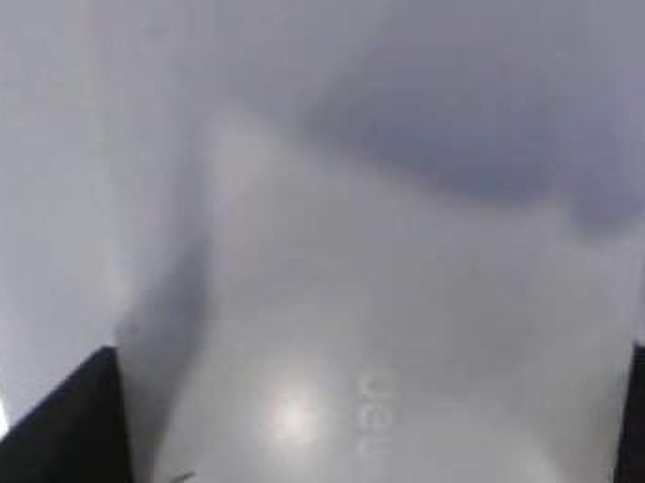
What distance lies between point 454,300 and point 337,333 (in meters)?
0.014

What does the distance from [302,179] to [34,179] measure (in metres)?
0.142

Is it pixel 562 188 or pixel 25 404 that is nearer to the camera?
pixel 562 188

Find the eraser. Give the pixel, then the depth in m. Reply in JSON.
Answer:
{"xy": [378, 227], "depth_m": 0.100}

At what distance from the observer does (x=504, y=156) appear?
97 mm

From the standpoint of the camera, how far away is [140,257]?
0.104m

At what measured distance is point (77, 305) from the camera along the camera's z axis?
238 millimetres

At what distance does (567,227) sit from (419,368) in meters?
0.024

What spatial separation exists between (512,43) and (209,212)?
3.7 cm

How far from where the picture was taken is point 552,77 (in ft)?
0.309

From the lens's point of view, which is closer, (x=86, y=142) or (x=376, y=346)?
(x=376, y=346)

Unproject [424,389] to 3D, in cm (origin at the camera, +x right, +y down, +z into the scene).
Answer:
(1.2, 1.7, 10.8)

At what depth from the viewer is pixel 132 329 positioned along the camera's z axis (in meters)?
0.107

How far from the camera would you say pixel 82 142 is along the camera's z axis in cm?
21.8

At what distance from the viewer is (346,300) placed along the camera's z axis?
0.103 meters

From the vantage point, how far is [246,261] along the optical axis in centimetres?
10.2

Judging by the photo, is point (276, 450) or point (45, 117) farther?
point (45, 117)

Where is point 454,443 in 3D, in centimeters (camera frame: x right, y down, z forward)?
(1.6, 2.5, 11.1)
